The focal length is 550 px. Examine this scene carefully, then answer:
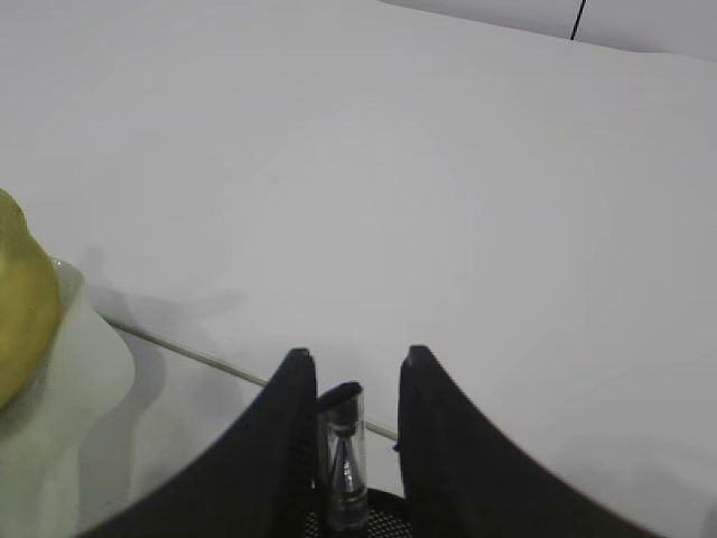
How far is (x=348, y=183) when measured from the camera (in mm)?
428

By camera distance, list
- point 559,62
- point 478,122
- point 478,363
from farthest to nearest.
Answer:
point 559,62, point 478,122, point 478,363

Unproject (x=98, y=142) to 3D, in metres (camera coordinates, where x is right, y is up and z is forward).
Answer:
(-0.215, 0.085, 0.453)

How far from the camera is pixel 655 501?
25.5 centimetres

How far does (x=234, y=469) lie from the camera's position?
0.07 m

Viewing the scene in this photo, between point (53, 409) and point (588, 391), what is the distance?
0.27 meters

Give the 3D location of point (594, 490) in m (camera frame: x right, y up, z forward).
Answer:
(0.109, -0.113, 0.258)

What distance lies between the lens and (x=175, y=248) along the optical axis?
366 mm

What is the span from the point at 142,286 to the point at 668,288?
1.092 ft

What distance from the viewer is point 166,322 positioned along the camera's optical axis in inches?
12.58

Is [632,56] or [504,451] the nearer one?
[504,451]

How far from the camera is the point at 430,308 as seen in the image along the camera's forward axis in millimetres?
335

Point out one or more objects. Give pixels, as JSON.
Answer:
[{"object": "clear pen", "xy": [342, 448]}]

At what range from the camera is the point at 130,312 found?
0.32 meters

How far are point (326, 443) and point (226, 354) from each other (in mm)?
185

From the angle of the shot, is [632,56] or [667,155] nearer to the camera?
[667,155]

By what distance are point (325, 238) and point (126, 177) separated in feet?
0.55

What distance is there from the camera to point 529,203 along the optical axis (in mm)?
419
